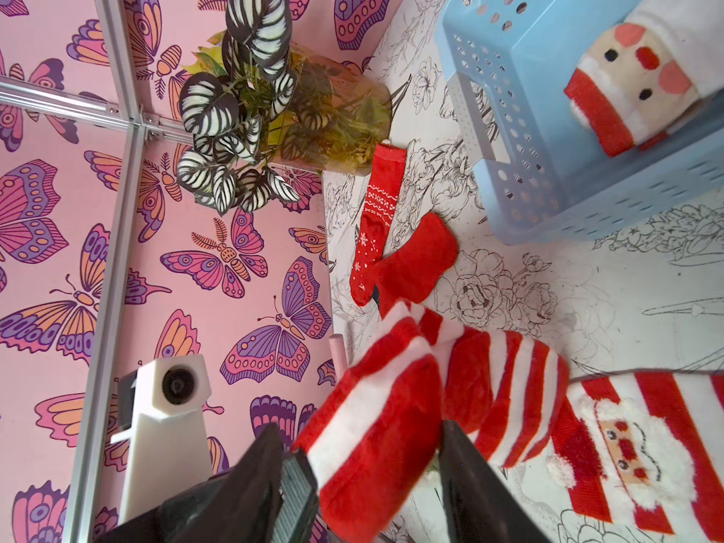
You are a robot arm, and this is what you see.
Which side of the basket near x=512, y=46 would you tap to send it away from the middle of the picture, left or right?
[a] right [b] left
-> [b] left
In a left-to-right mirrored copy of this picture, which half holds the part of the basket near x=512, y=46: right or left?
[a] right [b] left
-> [b] left
